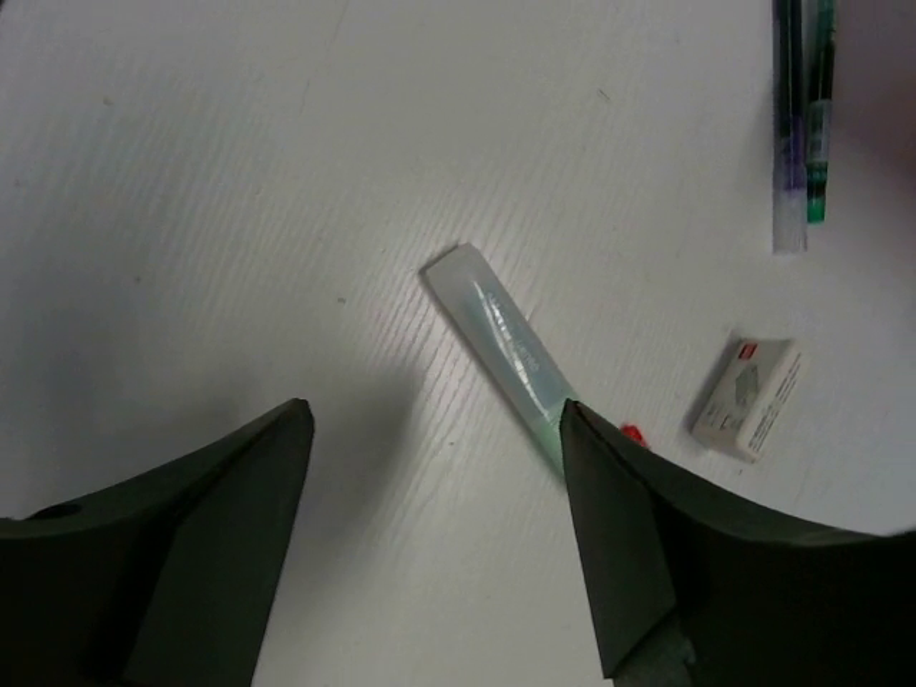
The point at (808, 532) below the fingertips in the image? Yes.
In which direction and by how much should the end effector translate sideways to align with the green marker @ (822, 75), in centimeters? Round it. 18 centimeters right.
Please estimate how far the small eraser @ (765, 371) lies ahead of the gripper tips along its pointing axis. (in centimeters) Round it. Estimated 7 centimeters.
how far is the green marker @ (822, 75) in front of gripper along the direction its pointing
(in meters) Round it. Close to 0.20 meters.
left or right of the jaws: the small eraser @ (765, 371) Should be right.
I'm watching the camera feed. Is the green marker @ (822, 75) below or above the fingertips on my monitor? In the image, the green marker @ (822, 75) is above the fingertips.
